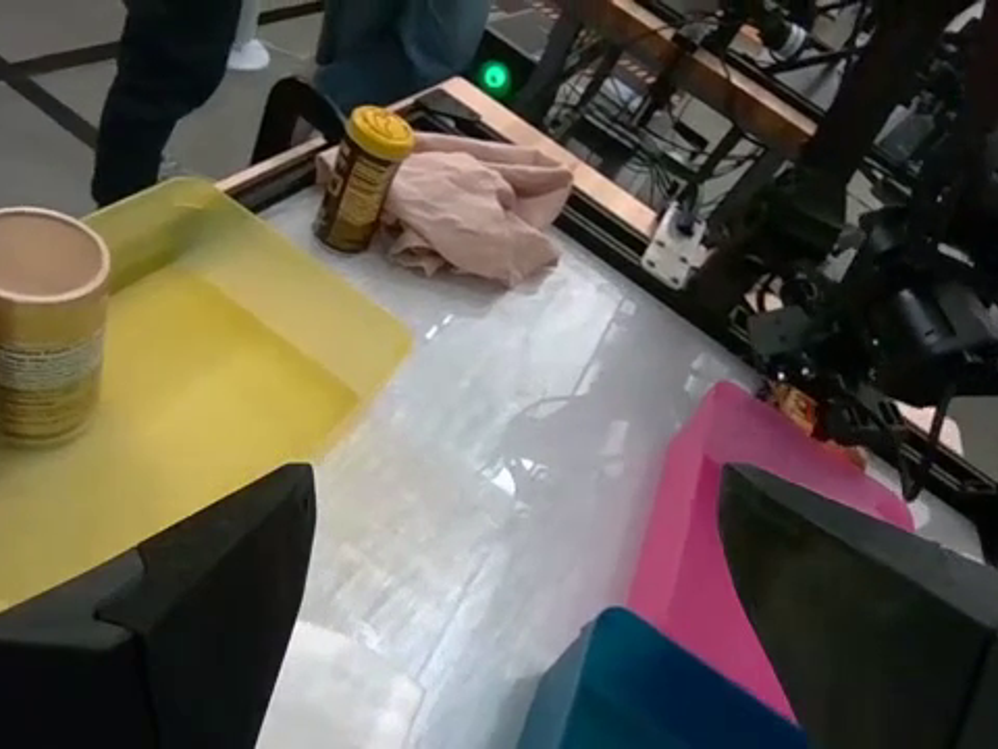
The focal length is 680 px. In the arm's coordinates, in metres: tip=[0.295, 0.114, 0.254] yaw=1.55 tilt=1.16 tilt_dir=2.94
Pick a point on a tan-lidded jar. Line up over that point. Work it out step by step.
Tan-lidded jar: pixel (30, 259)
Where the gripper would land: below the picture
Error right in the picture ≈ -0.154 m
Error up in the picture ≈ 0.176 m
Picture right, in the arm's axes = (cos(yaw), sin(yaw)) = (cos(1.55), sin(1.55)) = (0.021, 1.000)
Picture up, in the arm's axes = (-sin(yaw), cos(yaw)) = (-1.000, 0.021)
Move = error right × picture right + error up × picture up = -0.154 × (0.021, 1.000) + 0.176 × (-1.000, 0.021) = (-0.179, -0.150) m
Goal = tip + move = (0.295, 0.114) + (-0.179, -0.150) = (0.116, -0.036) m
Length of the move = √((-0.179)² + (-0.150)²) = 0.234 m
Lined up to begin with (within 0.02 m)? 0.234 ≥ 0.02, so no
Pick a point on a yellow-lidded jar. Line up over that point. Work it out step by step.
Yellow-lidded jar: pixel (377, 146)
Where the gripper would land: below the picture
Error right in the picture ≈ -0.016 m
Error up in the picture ≈ 0.390 m
Picture right, in the arm's axes = (cos(yaw), sin(yaw)) = (cos(1.55), sin(1.55)) = (0.021, 1.000)
Picture up, in the arm's axes = (-sin(yaw), cos(yaw)) = (-1.000, 0.021)
Move = error right × picture right + error up × picture up = -0.016 × (0.021, 1.000) + 0.390 × (-1.000, 0.021) = (-0.390, -0.008) m
Goal = tip + move = (0.295, 0.114) + (-0.390, -0.008) = (-0.095, 0.106) m
Length of the move = √((-0.390)² + (-0.008)²) = 0.390 m
Lined up to begin with (within 0.02 m)? 0.390 ≥ 0.02, so no
